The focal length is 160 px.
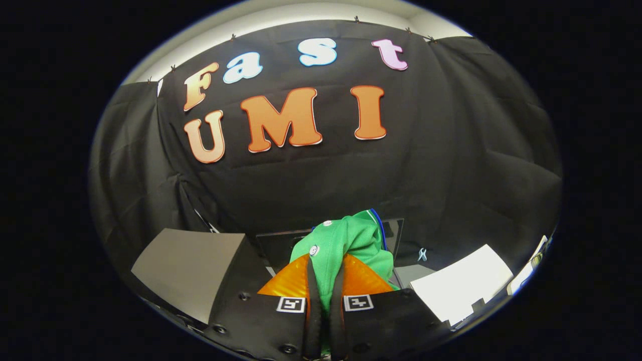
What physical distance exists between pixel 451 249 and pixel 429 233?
270 millimetres

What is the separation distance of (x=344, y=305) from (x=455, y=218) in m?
1.207

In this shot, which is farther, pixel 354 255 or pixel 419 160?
pixel 419 160

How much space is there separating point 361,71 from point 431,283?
1.120 meters

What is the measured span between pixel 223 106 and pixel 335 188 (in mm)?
851

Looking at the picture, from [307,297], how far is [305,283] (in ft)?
0.053

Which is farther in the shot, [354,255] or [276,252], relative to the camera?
[276,252]

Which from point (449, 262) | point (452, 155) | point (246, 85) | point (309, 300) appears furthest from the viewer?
point (449, 262)

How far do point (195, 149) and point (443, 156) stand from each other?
1.544m

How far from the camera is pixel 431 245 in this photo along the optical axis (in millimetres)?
1051

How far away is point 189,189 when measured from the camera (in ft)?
2.975

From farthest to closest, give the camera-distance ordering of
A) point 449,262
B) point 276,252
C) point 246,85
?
point 449,262 → point 246,85 → point 276,252

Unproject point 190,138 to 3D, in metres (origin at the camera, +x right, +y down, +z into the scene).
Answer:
(-0.857, -0.362, 0.741)

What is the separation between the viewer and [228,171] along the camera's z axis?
86.5 centimetres

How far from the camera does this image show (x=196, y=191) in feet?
3.120

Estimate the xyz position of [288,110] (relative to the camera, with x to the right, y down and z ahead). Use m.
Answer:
(-0.180, -0.443, 0.723)

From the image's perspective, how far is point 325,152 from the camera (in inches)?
32.46

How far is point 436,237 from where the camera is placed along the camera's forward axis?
3.299ft

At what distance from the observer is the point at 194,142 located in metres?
0.761

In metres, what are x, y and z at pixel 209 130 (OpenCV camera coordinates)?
(-0.674, -0.383, 0.736)

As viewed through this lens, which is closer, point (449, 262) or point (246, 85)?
point (246, 85)

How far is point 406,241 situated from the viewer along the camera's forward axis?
1.089 m

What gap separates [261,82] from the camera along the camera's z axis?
64.5 centimetres
